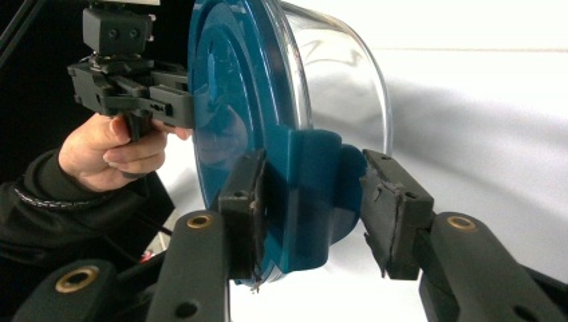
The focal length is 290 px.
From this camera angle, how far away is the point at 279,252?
0.305 feet

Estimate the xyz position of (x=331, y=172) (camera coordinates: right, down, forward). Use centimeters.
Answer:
(1.5, 0.4, 9.0)

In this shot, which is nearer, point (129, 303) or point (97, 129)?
point (129, 303)

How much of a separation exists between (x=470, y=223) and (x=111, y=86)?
0.233 m

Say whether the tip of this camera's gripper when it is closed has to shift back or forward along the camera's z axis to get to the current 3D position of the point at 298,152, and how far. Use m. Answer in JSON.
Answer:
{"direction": "back", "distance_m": 0.028}

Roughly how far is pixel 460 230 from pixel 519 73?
169 millimetres

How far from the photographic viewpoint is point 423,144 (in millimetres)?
199

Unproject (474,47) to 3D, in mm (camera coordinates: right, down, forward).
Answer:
(133, -79, 201)

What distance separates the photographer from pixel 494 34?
18.6cm

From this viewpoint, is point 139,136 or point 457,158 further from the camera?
point 139,136

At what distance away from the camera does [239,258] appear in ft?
0.223

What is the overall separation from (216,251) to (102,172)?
0.307 metres

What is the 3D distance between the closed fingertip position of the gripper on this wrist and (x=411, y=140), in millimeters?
127

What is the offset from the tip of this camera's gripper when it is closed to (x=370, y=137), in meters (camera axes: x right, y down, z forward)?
(0.061, -0.025, 0.121)

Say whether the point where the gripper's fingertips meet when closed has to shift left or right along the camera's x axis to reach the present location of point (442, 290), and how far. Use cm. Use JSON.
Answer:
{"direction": "right", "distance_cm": 2.3}

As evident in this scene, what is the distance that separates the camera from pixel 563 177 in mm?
141

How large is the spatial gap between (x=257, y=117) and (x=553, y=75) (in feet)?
0.581

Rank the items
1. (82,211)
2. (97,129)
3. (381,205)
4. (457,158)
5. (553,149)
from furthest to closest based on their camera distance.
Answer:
(82,211), (97,129), (457,158), (553,149), (381,205)

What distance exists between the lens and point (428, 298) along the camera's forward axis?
65 mm

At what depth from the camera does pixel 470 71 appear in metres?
0.199

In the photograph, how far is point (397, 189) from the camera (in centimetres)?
7.3

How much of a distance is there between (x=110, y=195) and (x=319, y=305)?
277mm

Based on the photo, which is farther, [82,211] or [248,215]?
[82,211]

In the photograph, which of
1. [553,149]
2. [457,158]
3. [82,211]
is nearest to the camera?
[553,149]

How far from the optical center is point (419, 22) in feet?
0.767

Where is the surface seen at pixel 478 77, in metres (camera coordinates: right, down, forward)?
(0.131, -0.056, 0.193)
